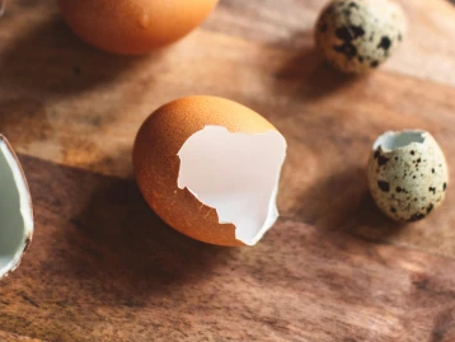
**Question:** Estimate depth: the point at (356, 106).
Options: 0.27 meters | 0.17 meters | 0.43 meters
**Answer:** 0.43 meters

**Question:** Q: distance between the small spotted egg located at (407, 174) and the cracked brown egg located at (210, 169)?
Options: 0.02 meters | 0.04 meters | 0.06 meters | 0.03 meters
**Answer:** 0.06 meters

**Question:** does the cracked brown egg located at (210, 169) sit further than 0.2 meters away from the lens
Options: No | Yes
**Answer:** Yes

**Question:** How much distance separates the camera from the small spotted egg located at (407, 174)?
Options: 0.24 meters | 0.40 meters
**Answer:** 0.40 meters

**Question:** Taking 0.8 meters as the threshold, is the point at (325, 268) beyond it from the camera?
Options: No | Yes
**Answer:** No

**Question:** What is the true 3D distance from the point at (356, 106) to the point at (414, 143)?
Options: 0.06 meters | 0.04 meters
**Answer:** 0.04 meters

